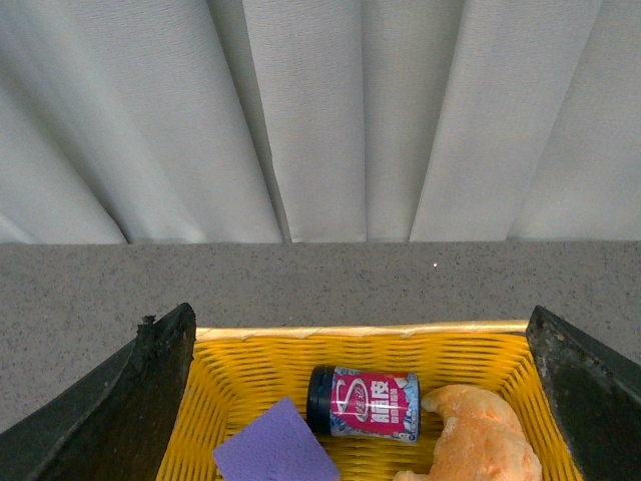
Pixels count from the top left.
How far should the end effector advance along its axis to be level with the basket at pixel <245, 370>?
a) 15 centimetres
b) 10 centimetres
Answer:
a
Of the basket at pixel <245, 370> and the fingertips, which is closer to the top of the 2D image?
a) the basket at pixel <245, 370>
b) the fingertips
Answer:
b
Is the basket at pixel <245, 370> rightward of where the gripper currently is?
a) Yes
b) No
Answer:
b
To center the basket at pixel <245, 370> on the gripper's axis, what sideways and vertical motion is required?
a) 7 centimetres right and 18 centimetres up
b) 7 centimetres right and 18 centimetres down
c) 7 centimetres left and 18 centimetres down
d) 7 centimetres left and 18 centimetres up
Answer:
c
